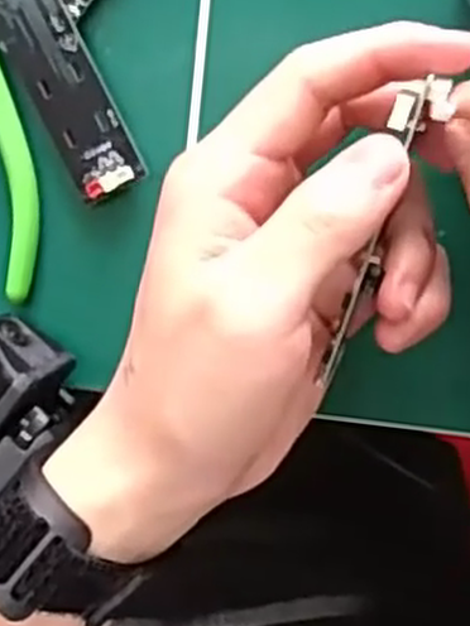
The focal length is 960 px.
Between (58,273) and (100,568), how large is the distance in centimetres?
10.0

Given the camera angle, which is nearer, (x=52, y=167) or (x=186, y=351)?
(x=186, y=351)

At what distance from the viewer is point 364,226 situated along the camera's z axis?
0.231 metres

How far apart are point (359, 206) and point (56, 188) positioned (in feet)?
0.401

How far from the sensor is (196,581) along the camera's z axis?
38.6cm

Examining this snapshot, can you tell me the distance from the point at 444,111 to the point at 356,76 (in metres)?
0.023

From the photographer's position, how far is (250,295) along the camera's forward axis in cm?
22.8

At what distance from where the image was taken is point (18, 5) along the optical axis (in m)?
0.301

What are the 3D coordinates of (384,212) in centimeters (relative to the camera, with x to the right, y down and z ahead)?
(3.6, -2.5, 23.2)

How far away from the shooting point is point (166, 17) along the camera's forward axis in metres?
0.304

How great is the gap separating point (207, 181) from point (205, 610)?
205mm

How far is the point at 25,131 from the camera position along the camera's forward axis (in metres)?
0.310

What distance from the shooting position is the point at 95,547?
26.4 centimetres

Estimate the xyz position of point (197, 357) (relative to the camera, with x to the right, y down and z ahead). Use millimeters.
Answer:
(-9, 10, 232)

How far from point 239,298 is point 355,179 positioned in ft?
0.133

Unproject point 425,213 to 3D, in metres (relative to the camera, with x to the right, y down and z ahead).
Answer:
(0.052, -0.027, 0.261)

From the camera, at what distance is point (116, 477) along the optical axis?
0.259m

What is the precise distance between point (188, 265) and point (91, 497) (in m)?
0.071

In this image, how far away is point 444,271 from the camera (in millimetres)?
266
